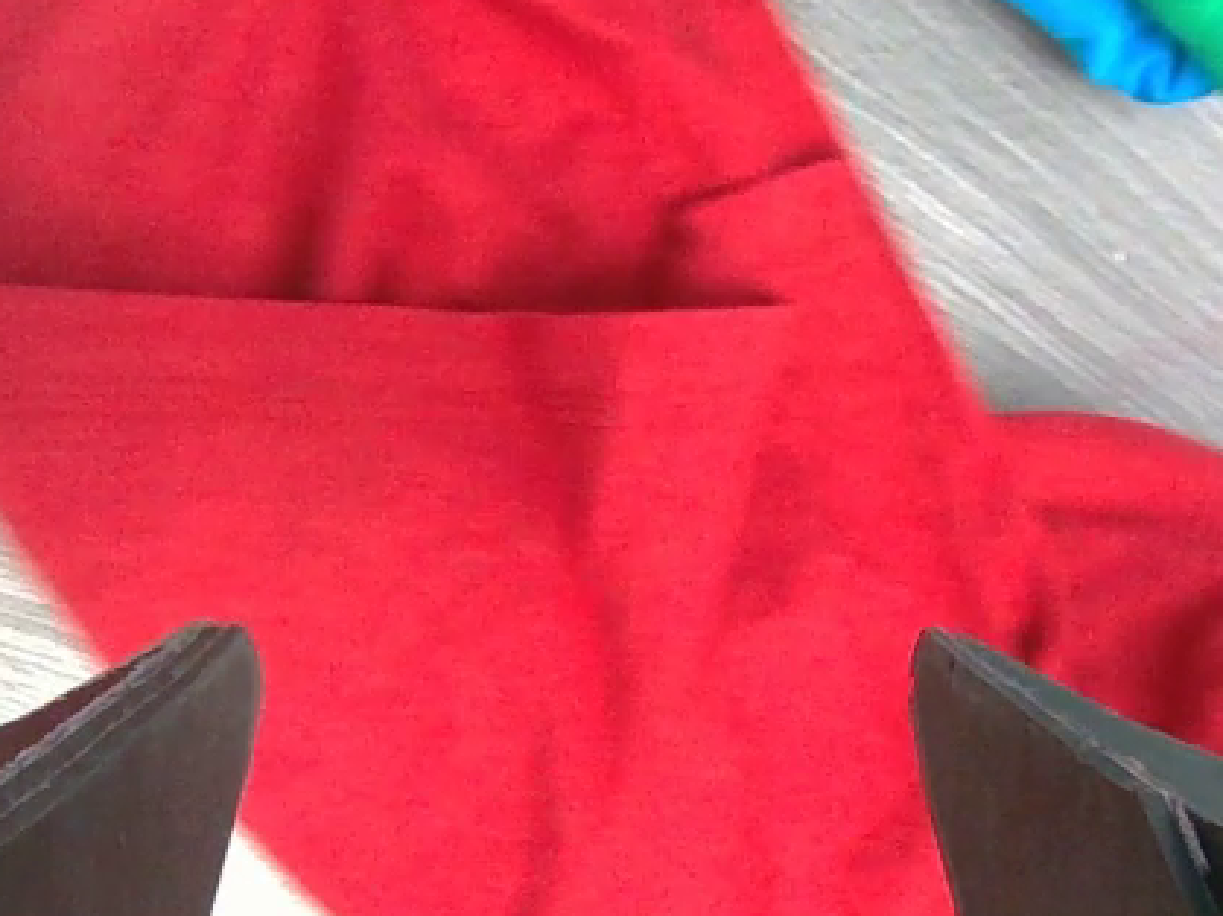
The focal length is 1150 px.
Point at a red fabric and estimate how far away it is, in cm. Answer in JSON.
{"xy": [375, 255], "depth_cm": 24.7}
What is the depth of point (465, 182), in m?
0.25
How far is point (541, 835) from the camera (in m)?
0.27
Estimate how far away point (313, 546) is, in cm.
24.0
